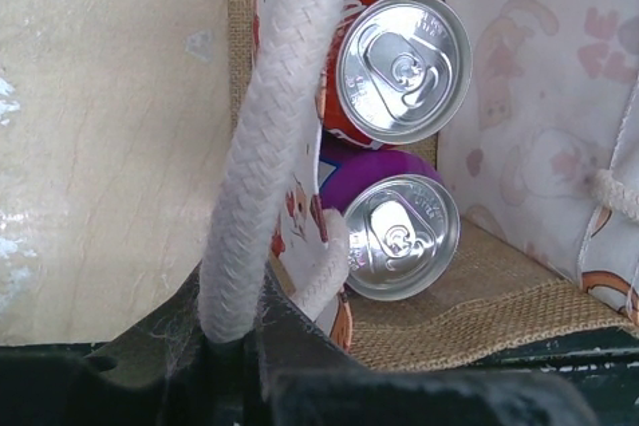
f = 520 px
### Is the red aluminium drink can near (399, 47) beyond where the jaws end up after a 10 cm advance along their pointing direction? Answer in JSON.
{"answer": false}

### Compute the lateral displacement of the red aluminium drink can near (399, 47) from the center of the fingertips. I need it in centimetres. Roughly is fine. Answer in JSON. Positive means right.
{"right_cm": 6}

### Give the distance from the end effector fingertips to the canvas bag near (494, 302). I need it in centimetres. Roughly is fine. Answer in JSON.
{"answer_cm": 12}

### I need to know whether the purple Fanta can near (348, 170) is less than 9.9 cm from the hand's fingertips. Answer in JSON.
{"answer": true}

